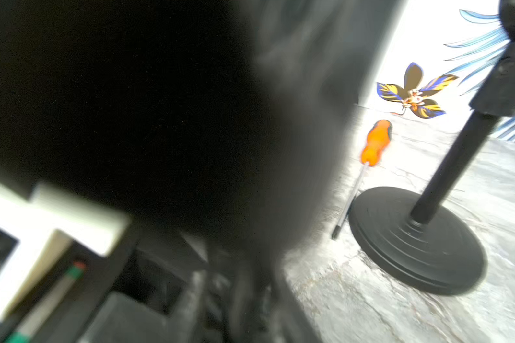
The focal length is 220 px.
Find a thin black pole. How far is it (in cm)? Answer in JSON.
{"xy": [477, 129], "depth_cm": 15.9}
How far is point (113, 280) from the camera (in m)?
0.09
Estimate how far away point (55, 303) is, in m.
0.08
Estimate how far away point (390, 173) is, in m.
0.32
